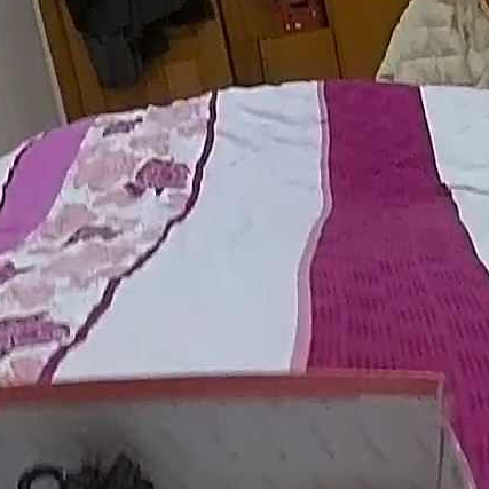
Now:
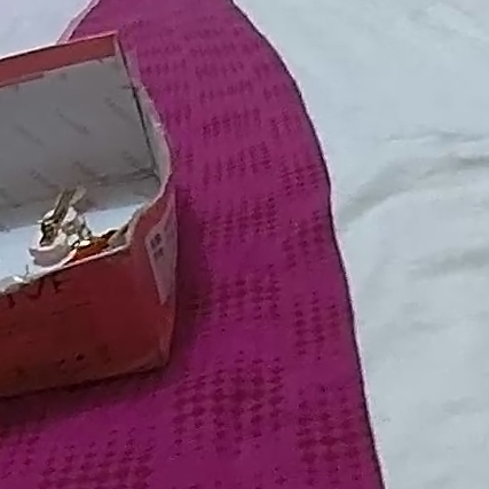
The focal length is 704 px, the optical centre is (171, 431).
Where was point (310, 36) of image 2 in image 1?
out of view
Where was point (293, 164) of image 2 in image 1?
out of view
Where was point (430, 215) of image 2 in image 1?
out of view
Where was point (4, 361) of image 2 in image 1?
out of view
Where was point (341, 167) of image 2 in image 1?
out of view
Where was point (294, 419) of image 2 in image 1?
out of view
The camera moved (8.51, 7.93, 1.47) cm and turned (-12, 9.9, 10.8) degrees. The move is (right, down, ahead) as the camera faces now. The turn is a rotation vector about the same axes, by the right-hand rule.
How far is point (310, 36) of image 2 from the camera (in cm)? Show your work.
Match in image 1: out of view, so can't triangulate
Depth by eye ≈ 47.0 cm
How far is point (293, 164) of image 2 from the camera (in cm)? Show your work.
Match in image 1: out of view, so can't triangulate
Depth by eye ≈ 32.2 cm
